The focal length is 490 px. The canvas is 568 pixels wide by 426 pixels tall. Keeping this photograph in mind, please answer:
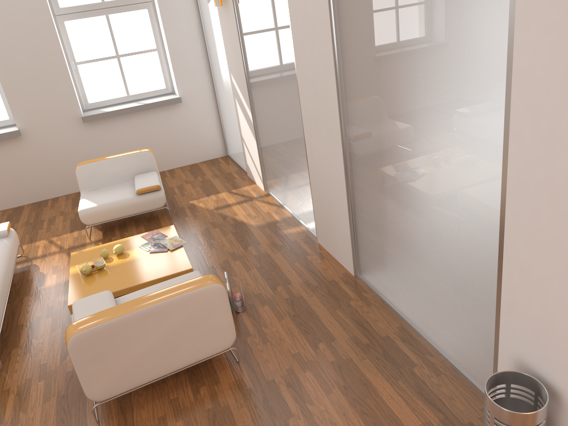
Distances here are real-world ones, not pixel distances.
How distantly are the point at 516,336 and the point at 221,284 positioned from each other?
5.17ft

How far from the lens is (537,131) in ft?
6.00

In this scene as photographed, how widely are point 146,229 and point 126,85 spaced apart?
265 centimetres

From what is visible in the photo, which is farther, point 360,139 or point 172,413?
point 360,139

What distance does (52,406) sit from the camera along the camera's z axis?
10.0ft

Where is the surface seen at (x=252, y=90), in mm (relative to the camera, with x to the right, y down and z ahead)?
(-344, -1318, 5301)

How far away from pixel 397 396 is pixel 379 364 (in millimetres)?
279

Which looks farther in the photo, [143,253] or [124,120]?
[124,120]

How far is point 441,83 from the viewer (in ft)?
7.55

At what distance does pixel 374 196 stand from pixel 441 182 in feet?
2.57

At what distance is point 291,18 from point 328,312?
2.20 meters

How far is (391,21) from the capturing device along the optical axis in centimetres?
255

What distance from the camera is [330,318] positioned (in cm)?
348

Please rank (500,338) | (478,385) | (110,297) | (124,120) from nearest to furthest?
(500,338) < (478,385) < (110,297) < (124,120)

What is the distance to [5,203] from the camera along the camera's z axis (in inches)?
259

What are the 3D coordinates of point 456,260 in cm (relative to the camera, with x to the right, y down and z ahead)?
(90, 25, 257)

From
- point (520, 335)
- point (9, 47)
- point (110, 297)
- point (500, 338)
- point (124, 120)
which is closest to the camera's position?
point (520, 335)

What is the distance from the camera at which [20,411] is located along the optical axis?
3057 millimetres

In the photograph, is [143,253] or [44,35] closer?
[143,253]

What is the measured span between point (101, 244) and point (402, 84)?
147 inches

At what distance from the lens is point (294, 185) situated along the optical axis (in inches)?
189

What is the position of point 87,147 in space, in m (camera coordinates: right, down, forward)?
(-2.68, -0.90, 6.71)

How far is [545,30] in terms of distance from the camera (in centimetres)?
168
